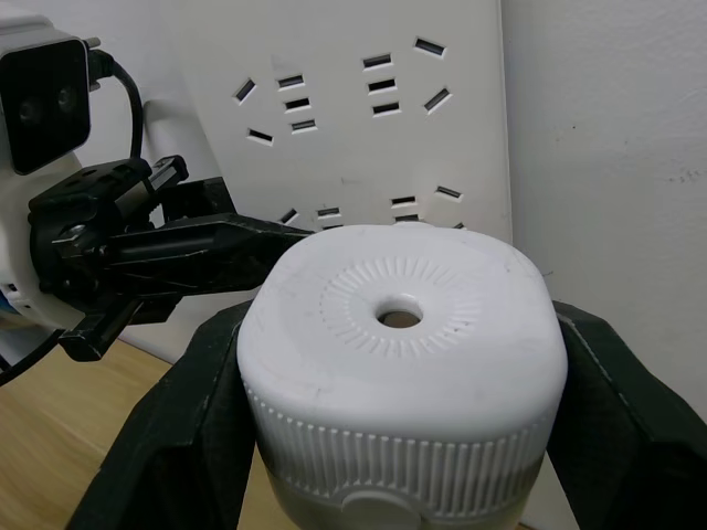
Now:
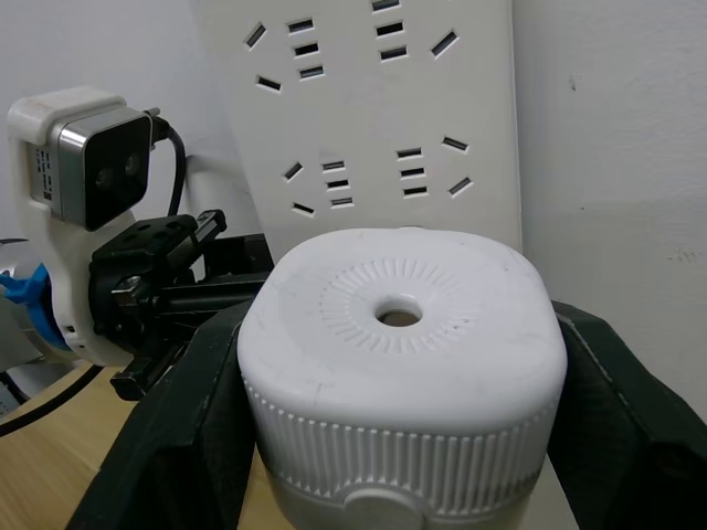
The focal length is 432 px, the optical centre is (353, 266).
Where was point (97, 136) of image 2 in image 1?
[12, 56]
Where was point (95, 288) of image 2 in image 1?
[36, 241]
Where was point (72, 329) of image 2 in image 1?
[13, 287]
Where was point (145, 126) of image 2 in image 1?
[78, 53]
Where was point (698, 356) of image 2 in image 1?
[699, 283]
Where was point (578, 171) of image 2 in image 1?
[571, 79]
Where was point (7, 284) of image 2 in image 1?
out of view
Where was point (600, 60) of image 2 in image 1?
out of view
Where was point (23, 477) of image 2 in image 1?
[8, 450]
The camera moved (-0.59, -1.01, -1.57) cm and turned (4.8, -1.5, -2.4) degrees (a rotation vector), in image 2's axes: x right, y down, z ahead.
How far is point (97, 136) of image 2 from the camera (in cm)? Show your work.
Match in image 1: (12, 56)
Lens distortion: too large to triangulate
Depth ≈ 14.4 cm
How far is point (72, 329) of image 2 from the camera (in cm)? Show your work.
Match in image 1: (13, 287)
Lens distortion: small
Corrected for the turn = (13, 287) rotated by (-4.8, 1.5, 2.4) degrees = (28, 309)
Disparity in x = 28 - 72 = -44 px
Pixels from centre = 28 - 353 = -325 px
Depth = (focal length * move right - pixels from centre * move ahead) / disparity = (432 * (-0.59) - (-325) * (-1.57)) / (-44) = (-254.88 - 510.25) / (-44) = -765.13 / (-44) = 17.4 cm
